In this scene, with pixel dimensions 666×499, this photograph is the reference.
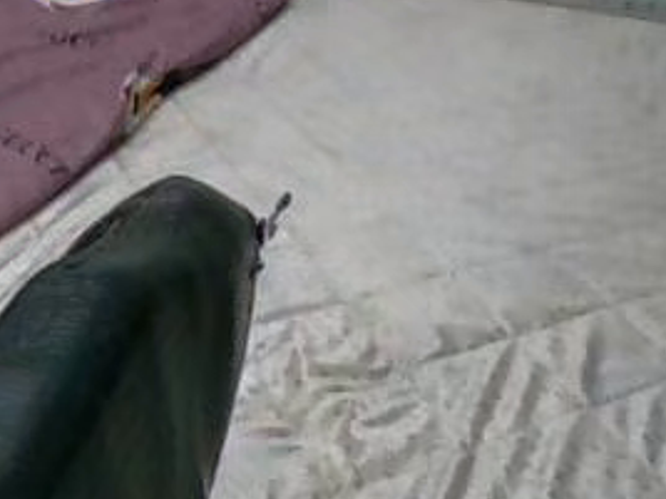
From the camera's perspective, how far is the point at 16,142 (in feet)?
3.333

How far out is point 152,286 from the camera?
7.9cm

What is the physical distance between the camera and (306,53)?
4.155ft

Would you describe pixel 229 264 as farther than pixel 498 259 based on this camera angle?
No

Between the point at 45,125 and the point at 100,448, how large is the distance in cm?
101.9

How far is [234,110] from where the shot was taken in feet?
3.705

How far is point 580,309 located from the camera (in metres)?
0.807

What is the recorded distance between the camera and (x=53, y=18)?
1270mm

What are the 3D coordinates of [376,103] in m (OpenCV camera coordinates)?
(0.051, -0.165, 1.139)

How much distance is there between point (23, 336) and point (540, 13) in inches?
55.07

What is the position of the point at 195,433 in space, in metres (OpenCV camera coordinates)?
(-0.011, 0.015, 0.089)

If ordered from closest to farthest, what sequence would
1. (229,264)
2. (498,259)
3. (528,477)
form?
(229,264), (528,477), (498,259)

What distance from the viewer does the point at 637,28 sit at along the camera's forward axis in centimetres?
134.0

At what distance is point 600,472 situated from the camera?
0.658 m

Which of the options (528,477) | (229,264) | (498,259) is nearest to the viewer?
(229,264)

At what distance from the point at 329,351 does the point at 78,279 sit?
0.700 m

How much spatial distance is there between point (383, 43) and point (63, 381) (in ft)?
4.116

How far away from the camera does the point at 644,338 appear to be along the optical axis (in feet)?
2.540

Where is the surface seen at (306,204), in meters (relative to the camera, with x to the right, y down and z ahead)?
(-0.021, -0.042, 0.956)

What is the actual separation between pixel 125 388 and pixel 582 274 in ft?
2.651

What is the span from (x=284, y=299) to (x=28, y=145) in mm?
336
